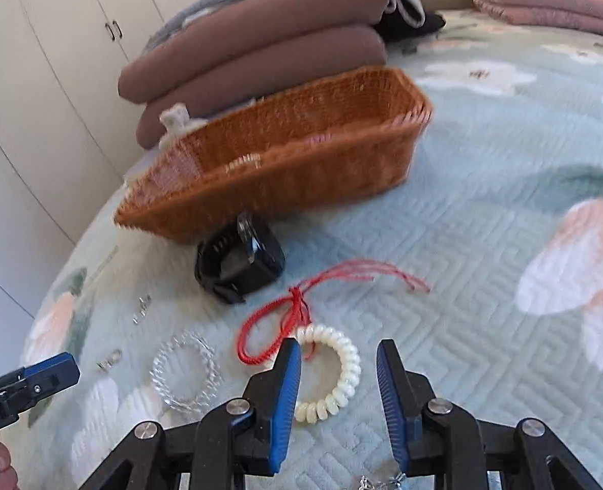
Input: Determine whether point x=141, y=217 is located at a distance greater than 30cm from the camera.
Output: No.
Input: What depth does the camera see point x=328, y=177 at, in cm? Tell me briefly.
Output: Seen from the camera, point x=328, y=177 lies at a depth of 21.6cm.
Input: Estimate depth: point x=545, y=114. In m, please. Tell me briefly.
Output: Relative to the camera, point x=545, y=114 sits at a depth of 0.247m.
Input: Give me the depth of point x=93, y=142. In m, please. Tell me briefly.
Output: From the lens, point x=93, y=142 is about 1.168m away.
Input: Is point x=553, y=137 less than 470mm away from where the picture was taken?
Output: Yes.
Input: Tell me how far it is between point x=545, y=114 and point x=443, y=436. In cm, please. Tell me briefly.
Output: The actual distance between point x=545, y=114 and point x=443, y=436 is close to 35.7cm.
